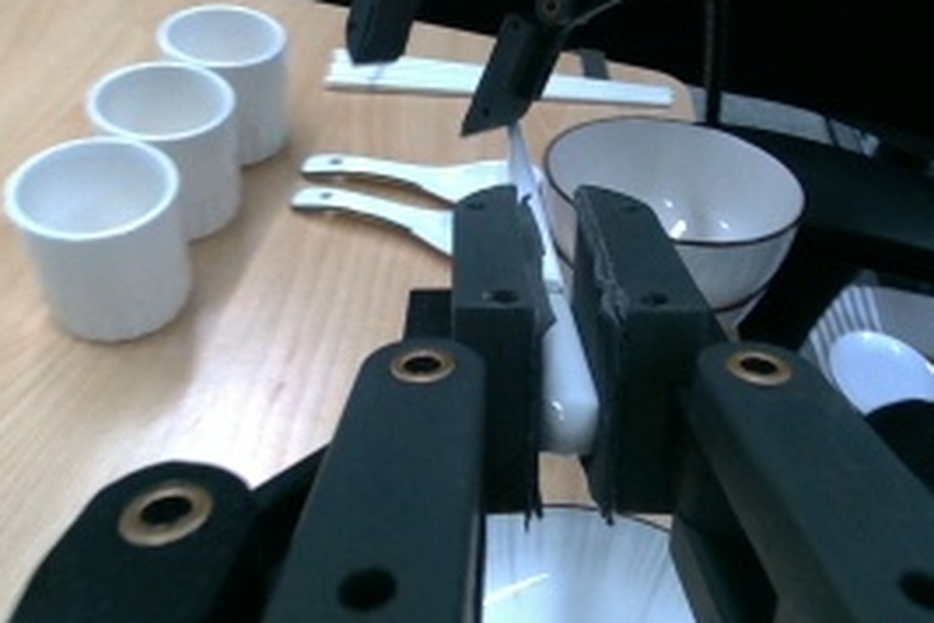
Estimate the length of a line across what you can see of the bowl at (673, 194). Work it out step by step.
Actual size ≈ 11.4 cm
Edge pixels: (548, 154), (786, 254)
Size in pixels = sqrt((786 - 548)^2 + (254 - 154)^2) = 258 px
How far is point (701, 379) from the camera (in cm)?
7.5
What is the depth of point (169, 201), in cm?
30.0
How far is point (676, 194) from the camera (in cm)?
38.4
